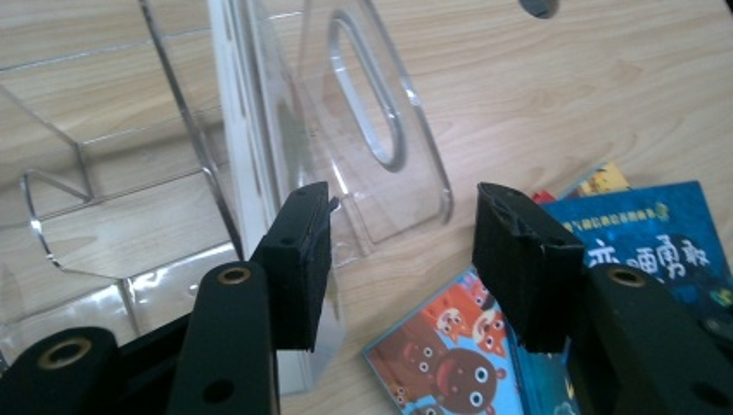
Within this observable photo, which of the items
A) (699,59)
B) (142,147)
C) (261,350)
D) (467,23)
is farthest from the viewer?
(699,59)

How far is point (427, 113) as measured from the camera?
316 millimetres

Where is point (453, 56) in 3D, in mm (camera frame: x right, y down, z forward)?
(78, -136, 335)

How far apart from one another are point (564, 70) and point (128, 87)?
1.236ft

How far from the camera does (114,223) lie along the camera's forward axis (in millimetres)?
246

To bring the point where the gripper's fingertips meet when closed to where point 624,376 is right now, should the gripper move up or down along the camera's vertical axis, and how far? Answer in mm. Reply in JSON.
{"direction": "down", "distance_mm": 23}

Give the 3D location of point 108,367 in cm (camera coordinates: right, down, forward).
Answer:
(-3.8, 2.3, 5.5)

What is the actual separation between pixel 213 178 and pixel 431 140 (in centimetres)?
8.5

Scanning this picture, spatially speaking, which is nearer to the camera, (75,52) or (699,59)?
(75,52)

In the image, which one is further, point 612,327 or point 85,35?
point 85,35

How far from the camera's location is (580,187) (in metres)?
0.310

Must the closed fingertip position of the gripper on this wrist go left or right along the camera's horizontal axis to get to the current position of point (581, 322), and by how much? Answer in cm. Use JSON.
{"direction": "right", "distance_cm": 3.2}

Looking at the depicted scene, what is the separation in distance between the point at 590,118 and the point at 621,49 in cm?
9.7

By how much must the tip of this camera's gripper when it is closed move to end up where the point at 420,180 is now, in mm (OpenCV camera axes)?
(13, -13, 47)

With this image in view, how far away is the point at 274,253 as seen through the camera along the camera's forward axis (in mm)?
75

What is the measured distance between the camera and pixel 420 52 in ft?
1.077

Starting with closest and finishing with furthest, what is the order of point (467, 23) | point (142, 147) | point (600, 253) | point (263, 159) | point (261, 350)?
point (261, 350)
point (263, 159)
point (142, 147)
point (600, 253)
point (467, 23)

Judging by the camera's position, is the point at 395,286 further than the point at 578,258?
Yes

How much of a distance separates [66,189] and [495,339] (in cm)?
30.9

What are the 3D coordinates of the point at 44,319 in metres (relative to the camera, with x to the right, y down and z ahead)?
(-0.196, 0.068, 0.227)

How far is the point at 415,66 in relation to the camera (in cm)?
32.4

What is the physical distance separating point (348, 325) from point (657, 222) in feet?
0.882

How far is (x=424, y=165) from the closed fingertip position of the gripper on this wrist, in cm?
4.6

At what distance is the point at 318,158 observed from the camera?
287 mm

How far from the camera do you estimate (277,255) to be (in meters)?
0.075

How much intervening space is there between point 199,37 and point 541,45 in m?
0.308

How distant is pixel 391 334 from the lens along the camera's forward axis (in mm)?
250
